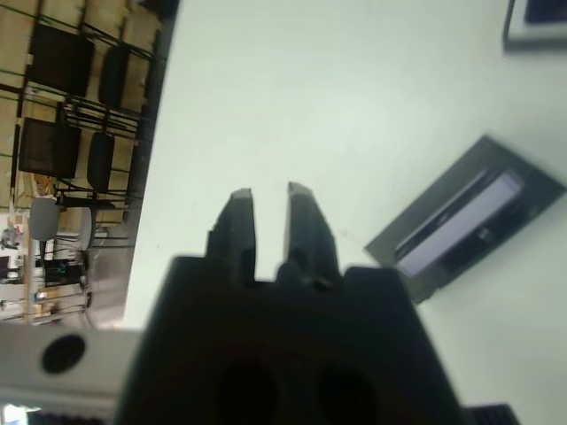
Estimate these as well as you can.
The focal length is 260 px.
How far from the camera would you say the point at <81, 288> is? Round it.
3.5 m
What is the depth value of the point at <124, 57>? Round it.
2.2 m
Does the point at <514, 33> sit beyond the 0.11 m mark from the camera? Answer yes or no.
Yes
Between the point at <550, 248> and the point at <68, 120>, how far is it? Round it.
3.0 m
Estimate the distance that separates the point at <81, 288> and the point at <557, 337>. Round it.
4.4 m
